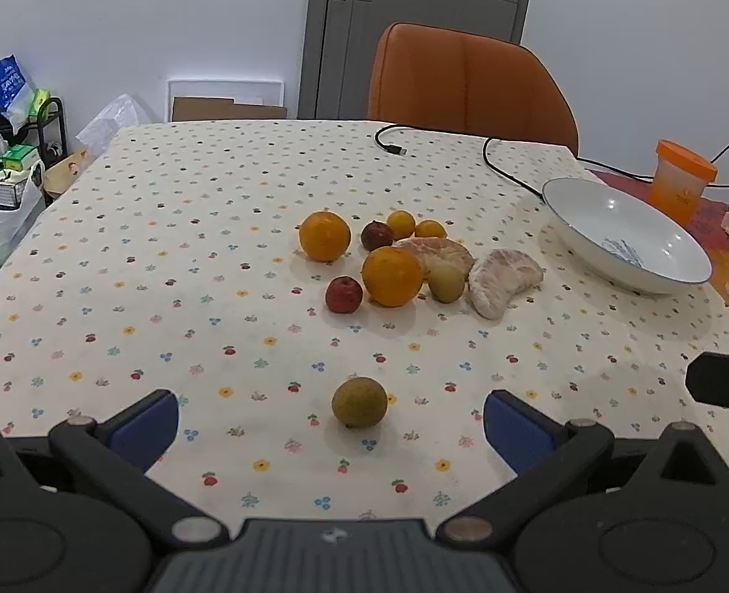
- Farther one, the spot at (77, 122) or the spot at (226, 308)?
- The spot at (77, 122).
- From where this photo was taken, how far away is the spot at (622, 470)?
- 0.08 m.
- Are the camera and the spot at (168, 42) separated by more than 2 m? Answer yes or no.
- No.
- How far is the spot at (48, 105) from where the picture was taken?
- 1.39 m.
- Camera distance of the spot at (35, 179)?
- 1.30 m.
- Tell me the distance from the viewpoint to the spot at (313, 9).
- 1.48 m.
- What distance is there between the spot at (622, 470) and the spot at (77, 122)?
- 2.04 m.
